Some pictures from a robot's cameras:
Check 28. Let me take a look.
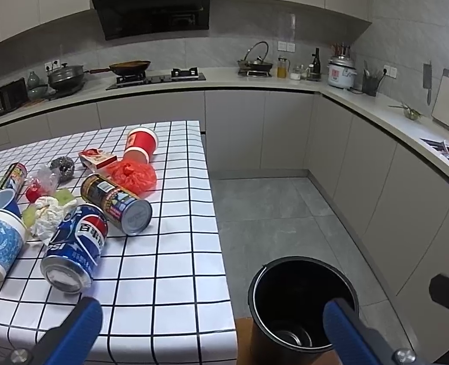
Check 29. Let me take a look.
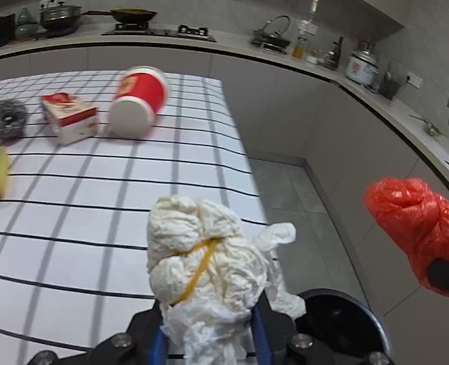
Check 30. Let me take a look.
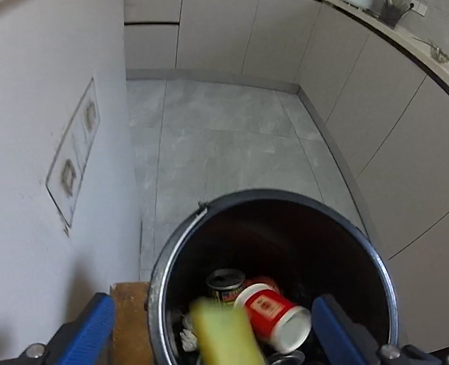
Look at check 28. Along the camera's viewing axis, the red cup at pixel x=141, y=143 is 50.6 centimeters out.
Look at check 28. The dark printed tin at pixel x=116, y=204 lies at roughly 32.9 centimeters from the camera.
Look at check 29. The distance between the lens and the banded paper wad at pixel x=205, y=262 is 9.3 centimeters.
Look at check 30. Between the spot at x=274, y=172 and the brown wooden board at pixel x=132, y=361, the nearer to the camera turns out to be the brown wooden board at pixel x=132, y=361.
